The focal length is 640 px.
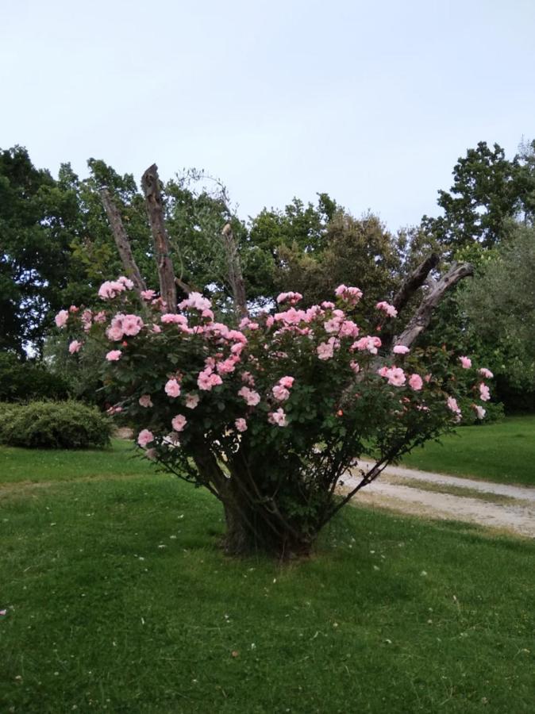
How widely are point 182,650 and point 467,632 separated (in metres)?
1.79

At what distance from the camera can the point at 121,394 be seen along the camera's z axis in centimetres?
482

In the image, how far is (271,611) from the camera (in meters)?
4.28

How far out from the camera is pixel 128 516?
267 inches

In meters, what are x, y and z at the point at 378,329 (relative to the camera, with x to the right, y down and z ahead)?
(0.86, -0.21, 5.00)

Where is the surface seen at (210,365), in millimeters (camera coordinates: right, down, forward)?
(-381, 56, 4328)

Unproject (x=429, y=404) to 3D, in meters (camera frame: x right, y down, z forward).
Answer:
(1.22, 0.36, 4.86)

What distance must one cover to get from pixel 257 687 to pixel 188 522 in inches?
129

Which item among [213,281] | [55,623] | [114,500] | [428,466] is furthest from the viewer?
[213,281]

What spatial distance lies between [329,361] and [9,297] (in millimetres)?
29516

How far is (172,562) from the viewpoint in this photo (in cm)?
515

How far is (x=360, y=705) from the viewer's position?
3.18 meters

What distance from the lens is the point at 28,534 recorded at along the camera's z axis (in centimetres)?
603

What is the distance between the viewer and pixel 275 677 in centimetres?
342

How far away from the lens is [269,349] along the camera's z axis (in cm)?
464

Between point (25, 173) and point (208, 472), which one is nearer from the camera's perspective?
point (208, 472)

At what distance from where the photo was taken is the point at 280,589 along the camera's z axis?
463 centimetres

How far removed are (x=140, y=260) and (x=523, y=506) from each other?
2198 cm

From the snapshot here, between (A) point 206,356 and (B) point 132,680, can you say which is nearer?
(B) point 132,680

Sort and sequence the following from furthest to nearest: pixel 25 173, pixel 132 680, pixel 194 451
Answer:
pixel 25 173, pixel 194 451, pixel 132 680

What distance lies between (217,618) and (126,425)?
155 centimetres

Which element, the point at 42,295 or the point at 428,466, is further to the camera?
the point at 42,295

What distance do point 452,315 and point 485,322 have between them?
10309mm
